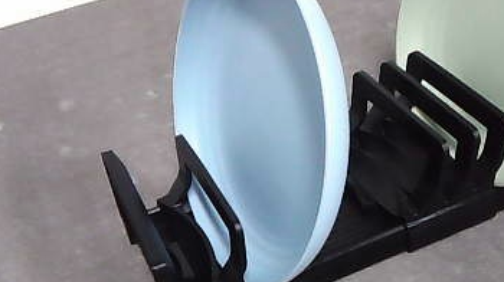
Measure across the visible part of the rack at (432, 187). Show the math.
Actual span ≈ 13.1 cm
Opposite edges: (379, 72), (448, 235)
Span in pixels = √((448 − 379)² + (235 − 72)²) = 177 px
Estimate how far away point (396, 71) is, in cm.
46.3
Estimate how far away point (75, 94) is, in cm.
63.1
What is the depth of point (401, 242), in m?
0.435
